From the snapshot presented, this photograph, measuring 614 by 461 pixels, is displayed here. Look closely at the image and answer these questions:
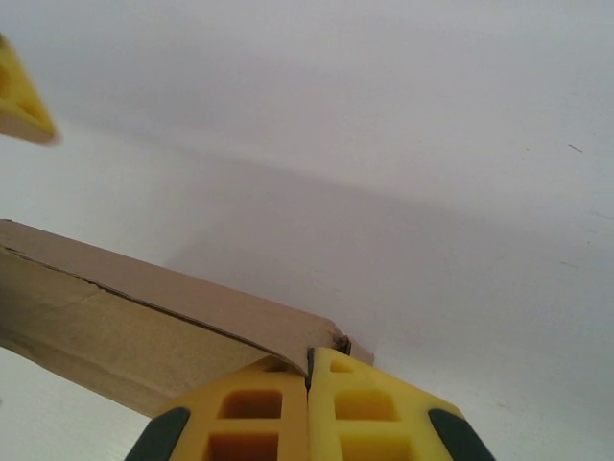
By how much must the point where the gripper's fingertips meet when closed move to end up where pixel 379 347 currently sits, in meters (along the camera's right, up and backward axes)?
(0.037, -0.028, -0.109)

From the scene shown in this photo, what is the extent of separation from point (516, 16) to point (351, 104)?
0.13 m

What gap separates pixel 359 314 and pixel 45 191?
271mm

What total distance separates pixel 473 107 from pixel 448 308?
130 millimetres

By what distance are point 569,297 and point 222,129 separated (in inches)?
9.60

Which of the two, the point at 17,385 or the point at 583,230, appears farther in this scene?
the point at 17,385

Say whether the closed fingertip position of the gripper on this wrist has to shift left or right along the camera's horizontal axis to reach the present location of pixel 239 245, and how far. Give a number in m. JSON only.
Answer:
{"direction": "left", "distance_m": 0.046}

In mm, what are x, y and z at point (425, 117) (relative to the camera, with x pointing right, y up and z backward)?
(76, 73, -243)

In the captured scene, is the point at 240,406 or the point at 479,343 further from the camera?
the point at 479,343

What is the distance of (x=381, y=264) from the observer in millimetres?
218

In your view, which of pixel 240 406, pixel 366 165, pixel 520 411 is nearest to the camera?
pixel 240 406

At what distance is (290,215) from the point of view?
0.24 meters

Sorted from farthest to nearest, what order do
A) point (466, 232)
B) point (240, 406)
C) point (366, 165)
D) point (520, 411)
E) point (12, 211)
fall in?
point (12, 211) > point (366, 165) > point (466, 232) > point (520, 411) > point (240, 406)

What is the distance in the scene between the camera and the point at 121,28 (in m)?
0.35

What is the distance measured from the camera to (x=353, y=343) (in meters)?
0.21

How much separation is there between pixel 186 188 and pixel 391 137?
14.7 cm

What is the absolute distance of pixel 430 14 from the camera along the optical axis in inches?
10.64

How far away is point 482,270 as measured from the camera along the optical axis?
0.668 feet

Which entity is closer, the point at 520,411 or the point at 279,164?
the point at 520,411

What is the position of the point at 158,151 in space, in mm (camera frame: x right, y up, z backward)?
(-116, 60, -288)

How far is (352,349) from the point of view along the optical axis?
0.674ft

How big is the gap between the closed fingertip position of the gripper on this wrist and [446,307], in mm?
131

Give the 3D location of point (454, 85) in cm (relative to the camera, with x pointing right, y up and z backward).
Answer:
(9.6, 9.5, -24.6)

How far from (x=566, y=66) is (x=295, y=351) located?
25.5 cm

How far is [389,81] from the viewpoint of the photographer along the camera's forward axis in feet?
0.85

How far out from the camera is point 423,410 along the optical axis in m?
0.06

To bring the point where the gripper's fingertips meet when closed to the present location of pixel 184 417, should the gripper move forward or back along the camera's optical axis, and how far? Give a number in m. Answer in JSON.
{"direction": "back", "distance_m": 0.031}
